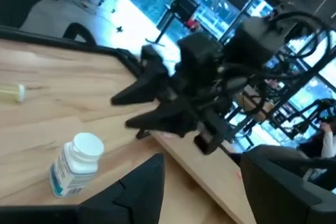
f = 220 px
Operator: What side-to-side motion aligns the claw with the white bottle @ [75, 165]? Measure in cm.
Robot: Left: 14.1 cm
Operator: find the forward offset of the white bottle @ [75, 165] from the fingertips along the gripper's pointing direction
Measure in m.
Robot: 0.136 m
